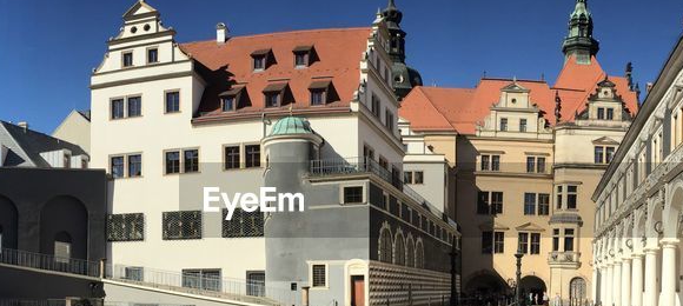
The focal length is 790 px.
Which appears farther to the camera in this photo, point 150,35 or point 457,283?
point 457,283

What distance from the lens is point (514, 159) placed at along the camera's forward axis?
229 ft

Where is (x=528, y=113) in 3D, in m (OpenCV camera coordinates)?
(16.99, -3.55, 70.94)

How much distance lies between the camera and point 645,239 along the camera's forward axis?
32.4 metres

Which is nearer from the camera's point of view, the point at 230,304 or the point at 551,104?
the point at 230,304

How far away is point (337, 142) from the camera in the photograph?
159 ft

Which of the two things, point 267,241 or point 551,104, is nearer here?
point 267,241

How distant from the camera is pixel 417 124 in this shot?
7114 centimetres

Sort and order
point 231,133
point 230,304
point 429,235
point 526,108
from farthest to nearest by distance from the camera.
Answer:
point 526,108
point 429,235
point 231,133
point 230,304

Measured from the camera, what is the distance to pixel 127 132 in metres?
51.6

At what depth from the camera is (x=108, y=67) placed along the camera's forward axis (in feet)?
172

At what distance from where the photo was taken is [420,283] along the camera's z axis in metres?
54.3

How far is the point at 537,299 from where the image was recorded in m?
68.5

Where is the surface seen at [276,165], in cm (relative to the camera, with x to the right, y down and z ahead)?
(-355, 73, 4444)

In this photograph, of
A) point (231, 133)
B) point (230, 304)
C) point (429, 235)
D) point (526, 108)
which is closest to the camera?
point (230, 304)

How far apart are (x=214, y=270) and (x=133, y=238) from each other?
21.9 feet

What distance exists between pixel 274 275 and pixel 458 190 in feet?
95.7

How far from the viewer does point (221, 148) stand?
48779 mm

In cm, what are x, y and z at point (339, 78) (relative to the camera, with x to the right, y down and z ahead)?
(-2, -472, 5104)

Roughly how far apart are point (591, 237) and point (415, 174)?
618 inches

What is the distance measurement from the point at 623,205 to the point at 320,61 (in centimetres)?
2221

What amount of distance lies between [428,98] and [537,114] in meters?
10.2

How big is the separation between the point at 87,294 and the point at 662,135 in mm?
33770
